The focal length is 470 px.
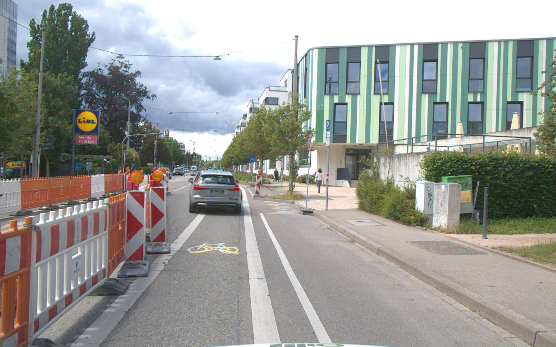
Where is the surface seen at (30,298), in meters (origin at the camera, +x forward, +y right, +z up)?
(3.59, -1.94, -0.94)

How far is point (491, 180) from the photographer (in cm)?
1285

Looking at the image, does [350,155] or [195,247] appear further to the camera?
[350,155]

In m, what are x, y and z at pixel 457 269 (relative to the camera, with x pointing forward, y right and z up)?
(7.22, 2.70, -1.45)

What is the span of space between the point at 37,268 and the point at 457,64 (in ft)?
124

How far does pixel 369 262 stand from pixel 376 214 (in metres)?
8.05

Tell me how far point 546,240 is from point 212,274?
21.9ft

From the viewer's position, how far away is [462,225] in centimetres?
1135

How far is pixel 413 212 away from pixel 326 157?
3466cm

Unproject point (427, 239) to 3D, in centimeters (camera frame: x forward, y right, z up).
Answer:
(1034, 321, -145)

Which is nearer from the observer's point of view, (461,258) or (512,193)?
(461,258)

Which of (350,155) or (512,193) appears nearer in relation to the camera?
(512,193)

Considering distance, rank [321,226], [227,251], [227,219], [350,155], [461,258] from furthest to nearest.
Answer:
[350,155] > [227,219] > [321,226] > [227,251] > [461,258]

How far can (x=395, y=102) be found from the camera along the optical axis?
3817 centimetres

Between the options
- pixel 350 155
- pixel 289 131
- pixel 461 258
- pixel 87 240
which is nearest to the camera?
pixel 87 240

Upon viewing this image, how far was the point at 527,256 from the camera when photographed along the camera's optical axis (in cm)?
815

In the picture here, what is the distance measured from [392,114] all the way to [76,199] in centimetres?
2647

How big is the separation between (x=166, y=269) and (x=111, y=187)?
19.2 m

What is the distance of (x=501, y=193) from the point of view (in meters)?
13.0

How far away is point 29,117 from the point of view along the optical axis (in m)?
31.5

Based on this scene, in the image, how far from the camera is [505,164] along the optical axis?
509 inches

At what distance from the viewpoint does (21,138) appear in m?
31.4

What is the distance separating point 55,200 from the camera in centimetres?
1737
